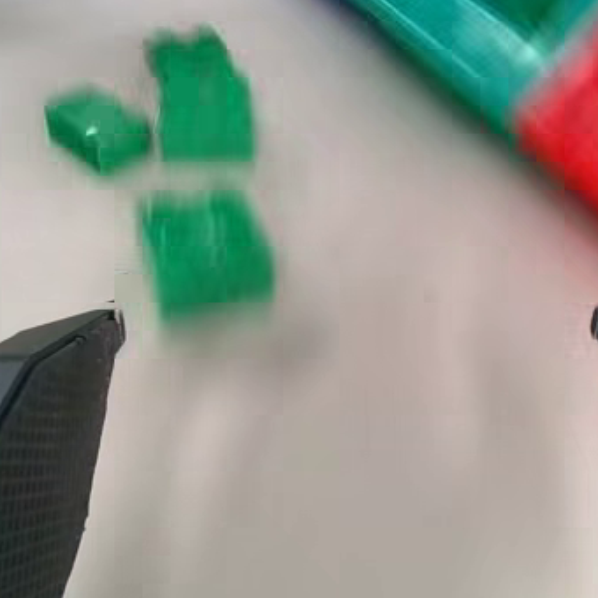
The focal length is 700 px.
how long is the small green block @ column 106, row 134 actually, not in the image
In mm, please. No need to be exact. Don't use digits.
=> Thirty-eight millimetres.
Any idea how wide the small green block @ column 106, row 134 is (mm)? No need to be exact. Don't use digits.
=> Twenty-five millimetres.
